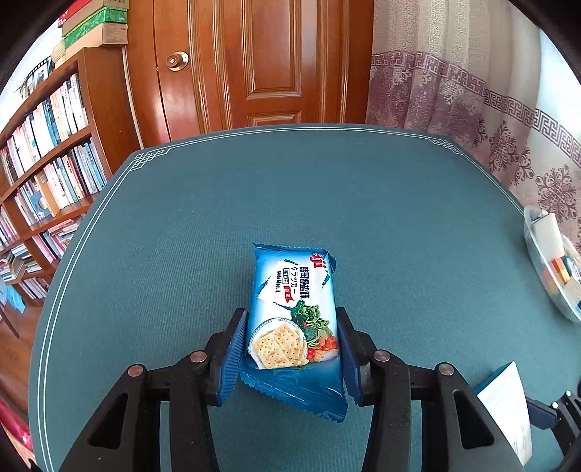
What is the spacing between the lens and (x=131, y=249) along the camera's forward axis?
0.185 m

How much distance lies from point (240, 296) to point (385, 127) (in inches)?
18.38

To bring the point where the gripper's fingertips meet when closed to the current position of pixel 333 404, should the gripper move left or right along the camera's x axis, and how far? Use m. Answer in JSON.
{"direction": "right", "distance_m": 0.018}

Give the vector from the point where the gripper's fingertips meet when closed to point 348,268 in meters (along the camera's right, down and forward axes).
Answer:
(0.044, -0.024, 0.043)

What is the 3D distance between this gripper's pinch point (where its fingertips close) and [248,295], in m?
0.043

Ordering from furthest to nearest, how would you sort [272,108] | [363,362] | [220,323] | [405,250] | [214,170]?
1. [272,108]
2. [214,170]
3. [405,250]
4. [220,323]
5. [363,362]

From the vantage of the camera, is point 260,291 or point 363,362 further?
point 260,291

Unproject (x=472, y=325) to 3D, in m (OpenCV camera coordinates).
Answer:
(0.150, 0.059, 0.134)

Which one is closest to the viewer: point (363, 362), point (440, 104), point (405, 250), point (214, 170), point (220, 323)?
point (363, 362)

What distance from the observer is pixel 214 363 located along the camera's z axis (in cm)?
7.2

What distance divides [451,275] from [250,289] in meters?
0.177

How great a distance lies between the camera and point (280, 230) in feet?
0.657

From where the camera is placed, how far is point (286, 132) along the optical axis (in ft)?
1.164

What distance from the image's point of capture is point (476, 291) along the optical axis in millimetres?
154

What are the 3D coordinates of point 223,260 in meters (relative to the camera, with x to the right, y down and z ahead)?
(-0.057, 0.005, 0.178)

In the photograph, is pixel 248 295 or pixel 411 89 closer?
pixel 248 295

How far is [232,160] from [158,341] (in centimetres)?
25.2

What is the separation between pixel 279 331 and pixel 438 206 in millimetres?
247

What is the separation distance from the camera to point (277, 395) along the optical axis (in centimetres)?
8.6

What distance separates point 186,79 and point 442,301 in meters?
0.839

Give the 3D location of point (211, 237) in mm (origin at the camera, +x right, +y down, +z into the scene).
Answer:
(-73, -16, 195)

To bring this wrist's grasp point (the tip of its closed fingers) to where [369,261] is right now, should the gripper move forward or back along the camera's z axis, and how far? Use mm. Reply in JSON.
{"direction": "forward", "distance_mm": 48}

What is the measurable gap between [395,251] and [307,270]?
0.326 feet

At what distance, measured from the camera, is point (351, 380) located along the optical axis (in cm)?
7.5

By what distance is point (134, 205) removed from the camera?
23.2cm

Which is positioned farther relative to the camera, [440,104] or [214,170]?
[440,104]

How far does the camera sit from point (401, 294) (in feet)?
0.517
